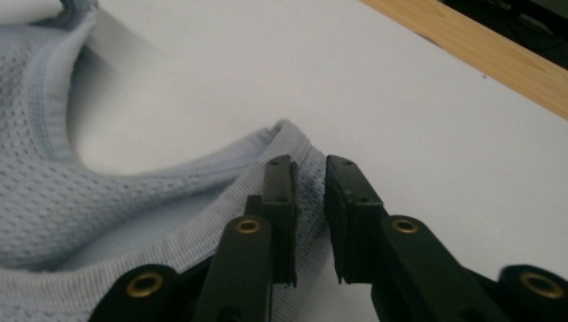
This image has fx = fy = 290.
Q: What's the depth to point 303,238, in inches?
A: 3.8 inches
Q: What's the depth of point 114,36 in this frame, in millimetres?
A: 166 millimetres
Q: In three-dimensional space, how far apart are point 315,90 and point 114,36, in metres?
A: 0.120 metres
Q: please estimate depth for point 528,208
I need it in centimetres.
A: 15.2 centimetres
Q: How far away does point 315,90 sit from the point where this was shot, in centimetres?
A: 16.9 centimetres
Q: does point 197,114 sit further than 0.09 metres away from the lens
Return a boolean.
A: true
